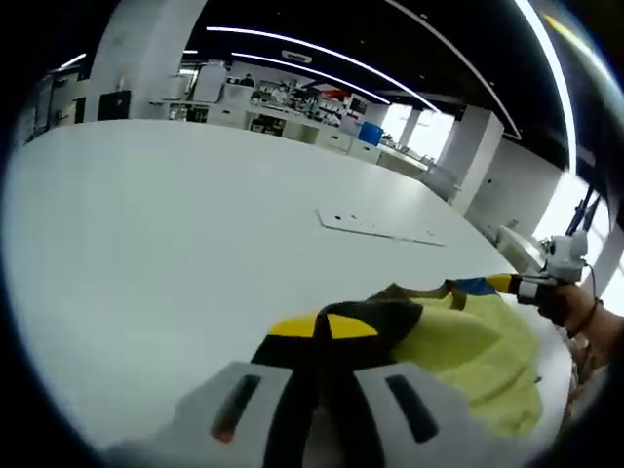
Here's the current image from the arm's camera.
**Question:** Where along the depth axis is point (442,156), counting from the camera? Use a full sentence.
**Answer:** By my estimate, point (442,156) is 434.4 cm from the camera.

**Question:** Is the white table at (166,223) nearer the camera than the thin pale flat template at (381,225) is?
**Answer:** yes

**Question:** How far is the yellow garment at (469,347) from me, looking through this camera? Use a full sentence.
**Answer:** By my estimate, the yellow garment at (469,347) is 12.6 cm from the camera.

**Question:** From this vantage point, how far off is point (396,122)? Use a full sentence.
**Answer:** In this image, the depth of point (396,122) is roughly 591.7 cm.

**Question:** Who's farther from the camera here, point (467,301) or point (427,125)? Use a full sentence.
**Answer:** Between point (467,301) and point (427,125), the object deeper in the scene is point (427,125).

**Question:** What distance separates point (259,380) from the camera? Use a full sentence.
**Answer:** Measured from the camera, point (259,380) is 5.4 cm away.

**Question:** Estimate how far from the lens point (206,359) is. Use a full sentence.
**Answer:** The depth of point (206,359) is 10.0 cm.

